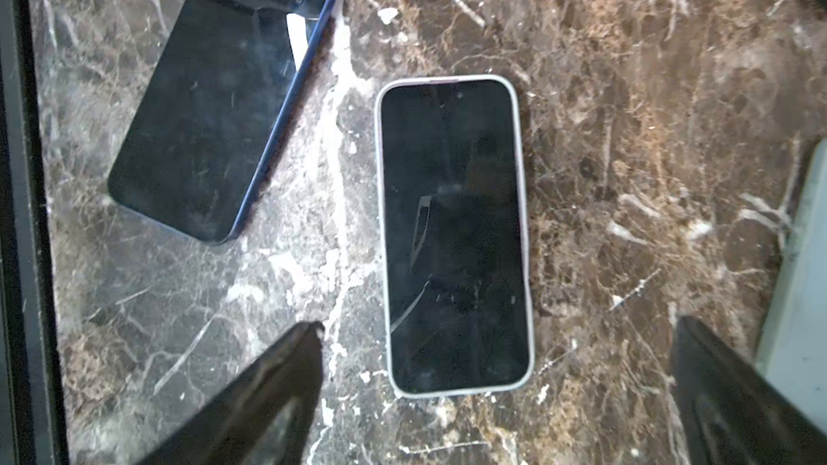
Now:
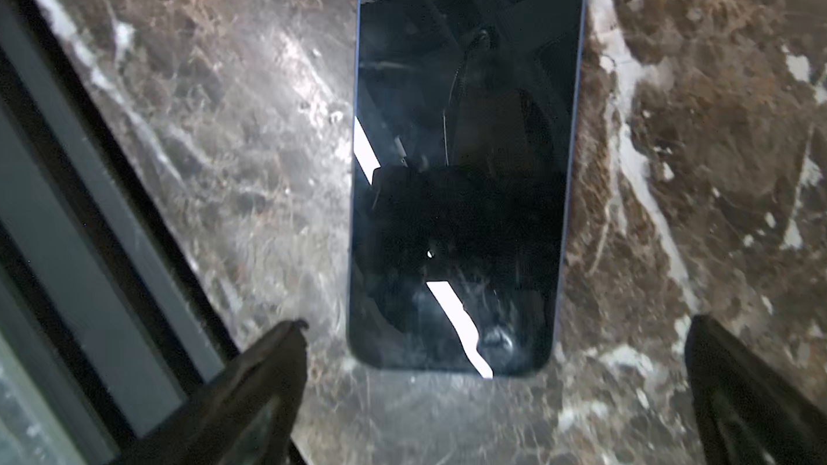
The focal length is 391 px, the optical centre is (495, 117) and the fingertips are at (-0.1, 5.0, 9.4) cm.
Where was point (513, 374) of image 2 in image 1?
[204, 241]
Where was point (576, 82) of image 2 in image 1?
[303, 69]
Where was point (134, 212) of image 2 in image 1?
[19, 55]
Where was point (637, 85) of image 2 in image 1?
[350, 89]
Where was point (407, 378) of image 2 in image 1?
[139, 223]
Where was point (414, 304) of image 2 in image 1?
[159, 171]
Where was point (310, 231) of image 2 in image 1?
[119, 105]
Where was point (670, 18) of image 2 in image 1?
[381, 56]
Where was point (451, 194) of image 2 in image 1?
[205, 108]
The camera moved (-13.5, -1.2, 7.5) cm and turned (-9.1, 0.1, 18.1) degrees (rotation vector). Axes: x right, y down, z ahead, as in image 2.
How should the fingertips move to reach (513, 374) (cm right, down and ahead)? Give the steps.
Match in image 1: (204, 241)
Lens distortion: small
Corrected for the turn = (204, 241) rotated by (9.1, -0.1, -18.1) degrees = (259, 255)
Disparity in x = 259 - 513 = -254 px
Pixels from centre = 259 - 495 = -236 px
Depth = (focal length × move right - pixels from centre × move ahead) / disparity = (391 × (-13.5) - (-236) × 7.5) / (-254) = (-5278.5 - (-1770)) / (-254) = -3508.5 / (-254) = 13.8 cm
Right of the camera ≈ 0.6 cm
Down from the camera ≈ 8.5 cm
Offset = (right, down, depth) - fingertips = (0.6, 8.5, 13.8) - (-0.1, 5.0, 9.4) = (0.7, 3.5, 4.4) cm
Would closing now pinch that exact spot? no
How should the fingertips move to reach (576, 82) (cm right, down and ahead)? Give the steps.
Match in image 1: (303, 69)
Lens distortion: small
Corrected for the turn = (303, 69) rotated by (9.1, -0.1, -18.1) degrees = (283, 70)
Disparity in x = 283 - 576 = -293 px
Pixels from centre = 283 - 495 = -212 px
Depth = (focal length × move right - pixels from centre × move ahead) / disparity = (391 × (-13.5) - (-212) × 7.5) / (-293) = (-5278.5 - (-1590)) / (-293) = -3688.5 / (-293) = 12.6 cm
Right of the camera = (x - centre x) × depth / focal length = (576 - 495) × 12.6 / 391 = 2.6 cm
Down from the camera = (y - centre y) × depth / focal length = (82 - 117) × 12.6 / 391 = -1.1 cm
Offset = (right, down, depth) - fingertips = (2.6, -1.1, 12.6) - (-0.1, 5.0, 9.4) = (2.7, -6.1, 3.2) cm
Would closing now pinch that exact spot? no
